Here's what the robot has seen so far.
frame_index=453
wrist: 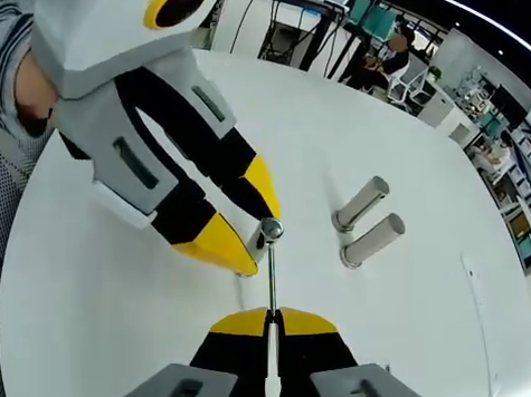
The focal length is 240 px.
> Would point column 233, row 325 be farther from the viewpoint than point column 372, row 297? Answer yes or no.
no
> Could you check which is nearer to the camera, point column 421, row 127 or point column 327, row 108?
point column 327, row 108
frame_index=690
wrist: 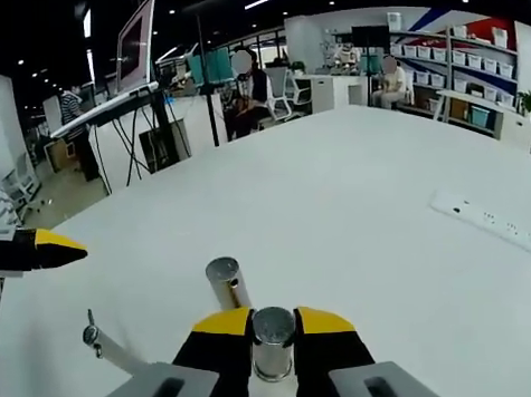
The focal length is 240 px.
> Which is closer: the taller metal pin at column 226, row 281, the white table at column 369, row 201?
the taller metal pin
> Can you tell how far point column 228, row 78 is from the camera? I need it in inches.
approx. 59.0 in
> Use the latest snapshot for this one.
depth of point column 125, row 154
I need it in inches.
approx. 62.2 in
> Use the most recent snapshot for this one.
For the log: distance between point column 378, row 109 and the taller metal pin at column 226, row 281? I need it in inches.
approx. 35.5 in
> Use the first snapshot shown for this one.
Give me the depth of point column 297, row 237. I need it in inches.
approx. 8.0 in
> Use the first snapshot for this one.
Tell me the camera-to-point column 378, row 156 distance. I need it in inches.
approx. 13.4 in
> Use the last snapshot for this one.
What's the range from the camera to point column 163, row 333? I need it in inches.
approx. 6.1 in
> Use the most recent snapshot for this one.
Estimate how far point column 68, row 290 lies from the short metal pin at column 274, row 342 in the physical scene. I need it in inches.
approx. 10.0 in
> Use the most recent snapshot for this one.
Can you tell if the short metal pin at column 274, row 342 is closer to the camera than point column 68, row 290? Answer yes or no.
yes
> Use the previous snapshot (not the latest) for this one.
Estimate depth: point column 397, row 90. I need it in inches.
approx. 78.7 in
